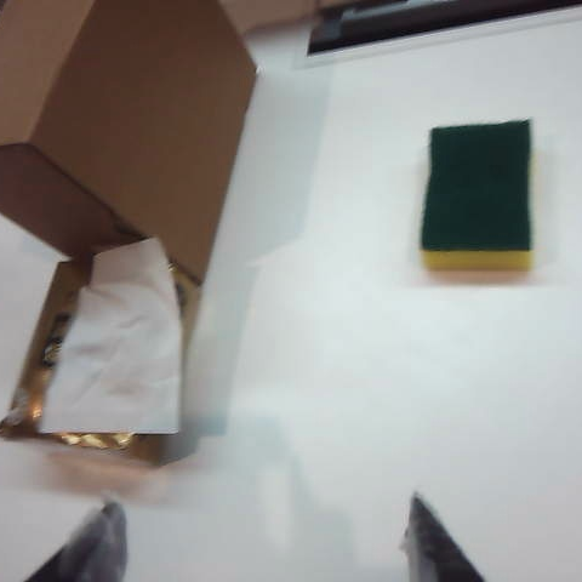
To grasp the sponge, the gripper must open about 0.066m.
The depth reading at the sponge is 0.366m.
